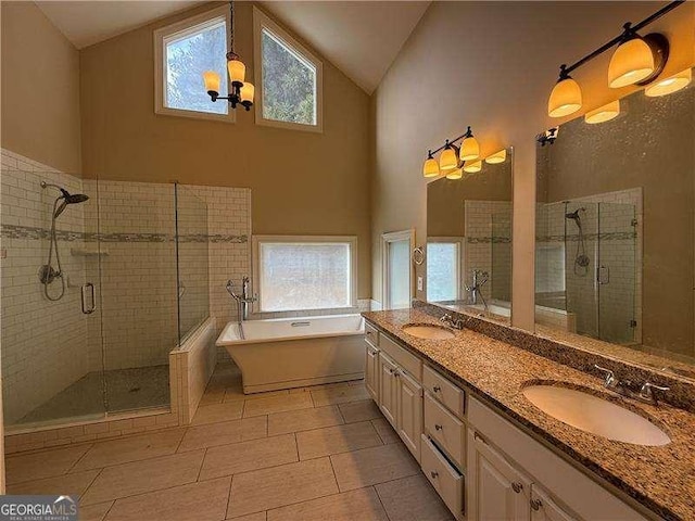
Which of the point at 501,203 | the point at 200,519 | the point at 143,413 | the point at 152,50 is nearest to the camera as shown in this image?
the point at 200,519

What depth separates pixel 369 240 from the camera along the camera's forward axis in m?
4.42

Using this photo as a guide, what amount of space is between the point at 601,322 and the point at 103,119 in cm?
497

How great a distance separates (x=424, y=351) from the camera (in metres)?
1.77

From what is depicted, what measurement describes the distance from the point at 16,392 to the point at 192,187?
2.51 m

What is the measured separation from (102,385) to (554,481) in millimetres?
3695

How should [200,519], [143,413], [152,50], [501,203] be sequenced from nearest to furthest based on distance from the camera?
[200,519]
[501,203]
[143,413]
[152,50]

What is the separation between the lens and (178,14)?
3.68m

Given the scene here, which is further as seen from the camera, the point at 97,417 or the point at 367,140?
the point at 367,140

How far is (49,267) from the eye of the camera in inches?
112

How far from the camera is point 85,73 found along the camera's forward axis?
344cm

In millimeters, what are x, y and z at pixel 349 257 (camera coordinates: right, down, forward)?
(24, -40, 4391)

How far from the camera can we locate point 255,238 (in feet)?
13.1

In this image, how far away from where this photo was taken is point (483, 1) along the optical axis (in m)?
2.16

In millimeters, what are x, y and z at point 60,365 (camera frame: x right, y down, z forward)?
(-2805, 1023, 2924)

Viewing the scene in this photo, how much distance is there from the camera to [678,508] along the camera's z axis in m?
0.68

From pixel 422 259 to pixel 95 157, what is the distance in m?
3.92

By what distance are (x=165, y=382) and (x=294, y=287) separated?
1837 millimetres

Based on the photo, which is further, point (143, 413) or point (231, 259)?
point (231, 259)

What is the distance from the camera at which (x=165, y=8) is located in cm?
349

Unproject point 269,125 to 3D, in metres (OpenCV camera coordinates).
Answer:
(-1.04, -1.81, 4.01)

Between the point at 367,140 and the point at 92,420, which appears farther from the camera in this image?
the point at 367,140

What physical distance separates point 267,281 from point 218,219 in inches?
40.2
